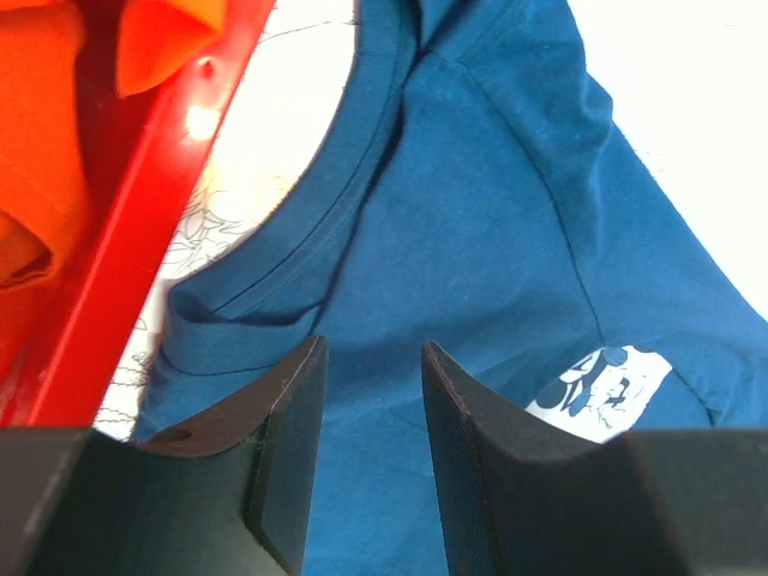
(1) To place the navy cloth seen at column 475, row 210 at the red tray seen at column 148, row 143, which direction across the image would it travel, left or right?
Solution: Left
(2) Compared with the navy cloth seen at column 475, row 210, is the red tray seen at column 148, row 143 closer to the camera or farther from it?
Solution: Closer
